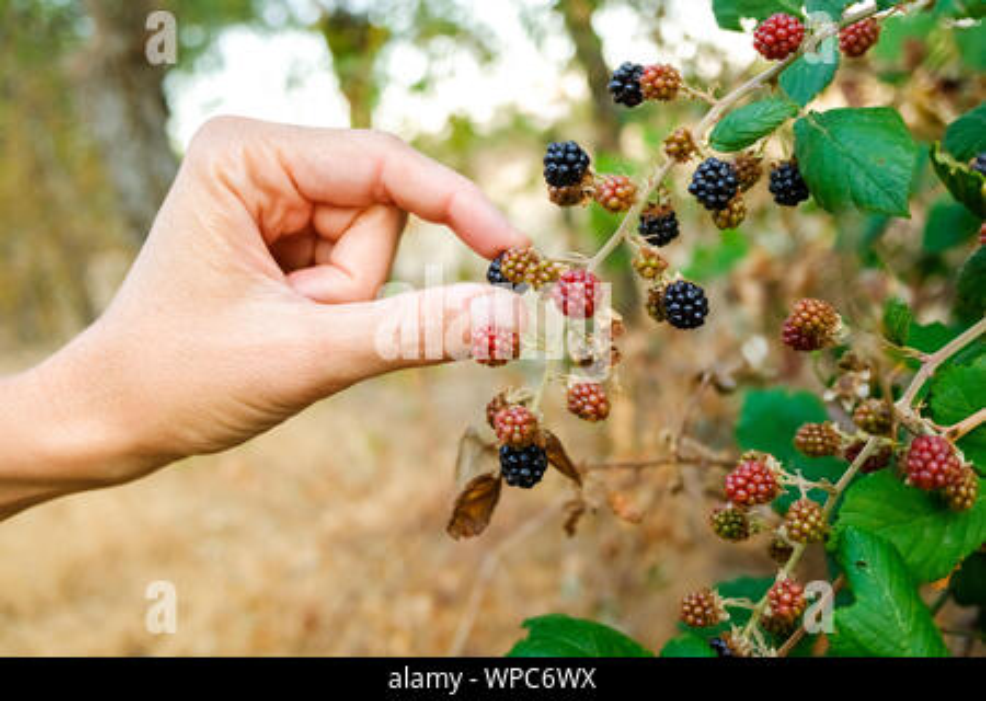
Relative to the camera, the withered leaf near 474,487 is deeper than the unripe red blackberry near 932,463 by 6.8 cm.
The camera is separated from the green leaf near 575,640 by 34.5 cm.
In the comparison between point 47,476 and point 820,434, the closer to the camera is point 820,434.
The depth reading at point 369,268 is 46.6 cm.
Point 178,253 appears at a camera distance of 40.1 cm.
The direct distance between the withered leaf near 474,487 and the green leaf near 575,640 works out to 6.2 cm.
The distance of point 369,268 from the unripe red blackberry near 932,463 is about 26.7 cm.
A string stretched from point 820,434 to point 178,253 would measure 24.7 cm.
